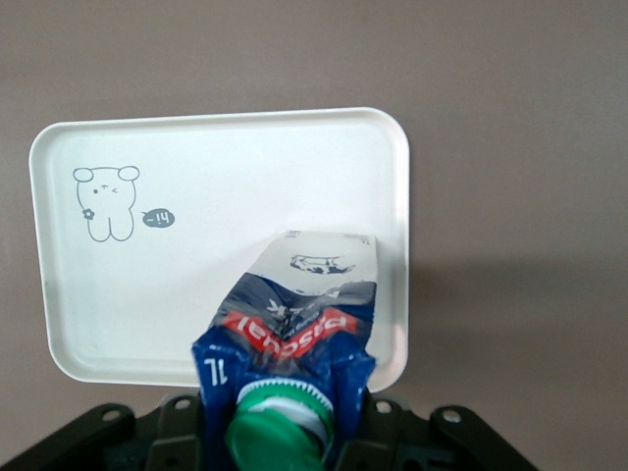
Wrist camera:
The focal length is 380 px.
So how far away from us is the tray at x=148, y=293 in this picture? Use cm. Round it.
32
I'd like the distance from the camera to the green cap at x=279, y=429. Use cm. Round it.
10
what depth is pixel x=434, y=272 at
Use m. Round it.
0.30
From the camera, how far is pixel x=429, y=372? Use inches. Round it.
12
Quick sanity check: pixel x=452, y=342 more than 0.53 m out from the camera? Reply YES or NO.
NO
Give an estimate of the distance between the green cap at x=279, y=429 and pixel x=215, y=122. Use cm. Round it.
26
